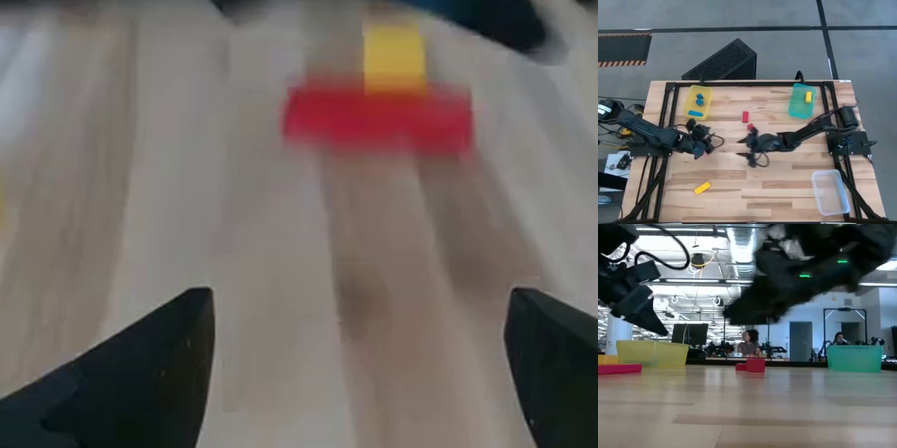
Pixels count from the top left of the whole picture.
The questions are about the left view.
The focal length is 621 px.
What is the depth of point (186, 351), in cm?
8.8
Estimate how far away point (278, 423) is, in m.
0.196
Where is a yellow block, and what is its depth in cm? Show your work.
Location: (393, 55)
Endpoints: (362, 57), (425, 57)
Size in the image = 425 - 362 = 63 px
Actual size ≈ 3.1 cm
Distance from the camera = focal length * actual size / size in the image = 621 * 3.1 / 63 = 30.6 cm
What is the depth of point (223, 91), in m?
0.336
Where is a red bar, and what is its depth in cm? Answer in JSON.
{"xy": [380, 118], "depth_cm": 29.2}
